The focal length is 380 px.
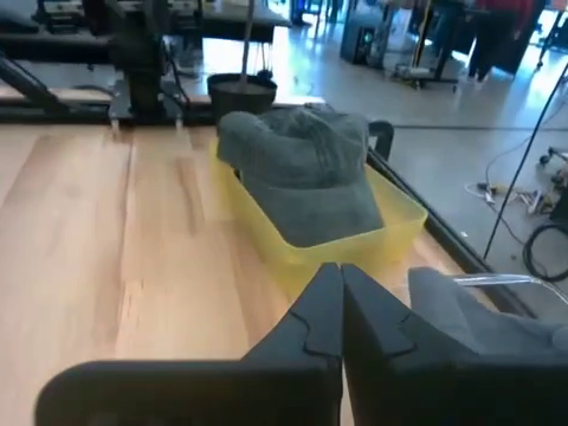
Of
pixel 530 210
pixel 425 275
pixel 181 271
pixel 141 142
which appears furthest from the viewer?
pixel 530 210

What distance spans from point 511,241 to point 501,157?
1204 mm

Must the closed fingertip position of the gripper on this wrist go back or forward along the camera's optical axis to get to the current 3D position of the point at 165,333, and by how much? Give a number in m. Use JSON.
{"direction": "forward", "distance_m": 0.240}

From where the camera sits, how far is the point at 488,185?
8.298 feet

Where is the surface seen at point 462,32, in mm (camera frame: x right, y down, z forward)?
(2022, -2046, 4218)

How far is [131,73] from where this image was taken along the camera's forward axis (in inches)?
25.96

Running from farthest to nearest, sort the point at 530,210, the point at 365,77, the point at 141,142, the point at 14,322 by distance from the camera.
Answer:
the point at 365,77 → the point at 530,210 → the point at 141,142 → the point at 14,322

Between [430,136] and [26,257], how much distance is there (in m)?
3.19

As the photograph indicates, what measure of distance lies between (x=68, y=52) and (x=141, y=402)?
1093 mm

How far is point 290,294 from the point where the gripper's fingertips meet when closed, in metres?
0.30

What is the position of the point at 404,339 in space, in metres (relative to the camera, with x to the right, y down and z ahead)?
(0.020, 0.021, 0.063)

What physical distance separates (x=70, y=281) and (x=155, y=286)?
3.23 inches

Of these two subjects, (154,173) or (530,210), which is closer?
(154,173)

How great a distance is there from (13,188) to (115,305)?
0.26 m

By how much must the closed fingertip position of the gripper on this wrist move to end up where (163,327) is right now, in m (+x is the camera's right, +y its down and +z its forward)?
(-0.125, 0.085, 0.244)

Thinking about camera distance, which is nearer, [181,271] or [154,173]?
[181,271]

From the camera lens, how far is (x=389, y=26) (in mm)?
4442

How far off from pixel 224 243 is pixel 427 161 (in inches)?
101.84

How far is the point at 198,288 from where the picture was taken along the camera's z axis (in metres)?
0.40

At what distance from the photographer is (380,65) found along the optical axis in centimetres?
461.6

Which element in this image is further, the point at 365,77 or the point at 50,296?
the point at 365,77

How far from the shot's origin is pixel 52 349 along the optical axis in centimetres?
32.4

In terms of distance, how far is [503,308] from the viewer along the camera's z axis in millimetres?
404

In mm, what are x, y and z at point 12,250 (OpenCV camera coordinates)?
(-284, 39, 414)

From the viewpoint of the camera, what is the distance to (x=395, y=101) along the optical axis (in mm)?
3799

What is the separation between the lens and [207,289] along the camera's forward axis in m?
0.40

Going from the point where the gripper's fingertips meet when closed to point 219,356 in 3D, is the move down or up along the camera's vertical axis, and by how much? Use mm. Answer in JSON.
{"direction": "down", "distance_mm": 105}
